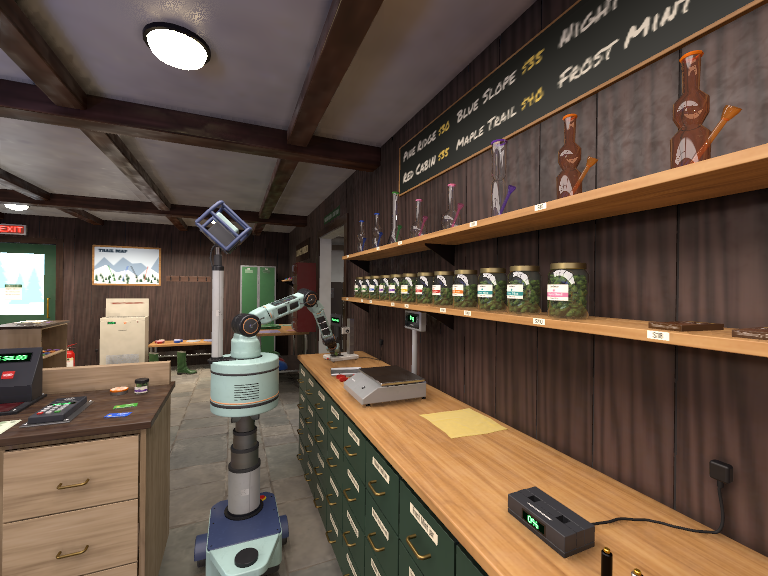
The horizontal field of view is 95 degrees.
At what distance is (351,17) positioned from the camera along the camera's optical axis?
1261 millimetres

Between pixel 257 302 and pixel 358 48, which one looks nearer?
pixel 358 48

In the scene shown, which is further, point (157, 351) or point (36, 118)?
point (157, 351)

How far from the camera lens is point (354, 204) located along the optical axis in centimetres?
322.9

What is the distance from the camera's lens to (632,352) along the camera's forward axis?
0.97 meters

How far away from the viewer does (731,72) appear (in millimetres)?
782

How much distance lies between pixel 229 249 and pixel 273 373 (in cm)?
67.5

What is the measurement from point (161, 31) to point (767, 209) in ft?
6.70

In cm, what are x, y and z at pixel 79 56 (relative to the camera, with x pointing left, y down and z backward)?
(141.9, -107.9, -164.2)

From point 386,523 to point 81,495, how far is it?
114.5 centimetres

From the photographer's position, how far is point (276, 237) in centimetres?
690.2

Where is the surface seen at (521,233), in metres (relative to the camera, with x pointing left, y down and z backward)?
(-0.526, -0.209, -1.348)

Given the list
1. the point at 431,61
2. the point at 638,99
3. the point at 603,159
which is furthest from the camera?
the point at 431,61

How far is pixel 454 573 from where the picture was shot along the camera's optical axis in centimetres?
82.3

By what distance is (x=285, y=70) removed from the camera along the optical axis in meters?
1.73

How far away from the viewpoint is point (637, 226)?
0.96m

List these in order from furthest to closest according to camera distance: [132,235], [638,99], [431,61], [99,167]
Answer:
[132,235], [99,167], [431,61], [638,99]

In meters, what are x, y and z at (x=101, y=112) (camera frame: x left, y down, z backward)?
(1.593, -0.990, -1.987)

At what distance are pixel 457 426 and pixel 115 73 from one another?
2.34m

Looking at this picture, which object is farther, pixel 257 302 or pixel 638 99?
pixel 257 302

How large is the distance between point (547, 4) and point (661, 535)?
162.0 cm

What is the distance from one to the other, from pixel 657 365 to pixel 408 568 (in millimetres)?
897

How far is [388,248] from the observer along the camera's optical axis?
6.396 ft
